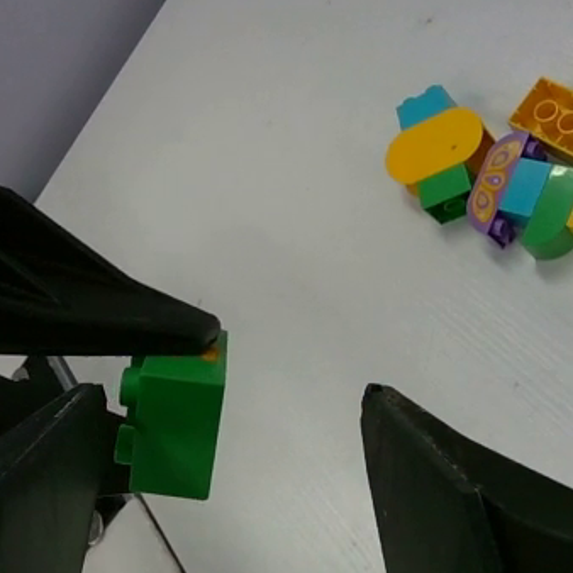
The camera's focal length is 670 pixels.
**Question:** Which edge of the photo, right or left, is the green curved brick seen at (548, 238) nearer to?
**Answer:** right

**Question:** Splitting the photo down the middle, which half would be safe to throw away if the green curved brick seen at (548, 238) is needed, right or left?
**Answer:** left

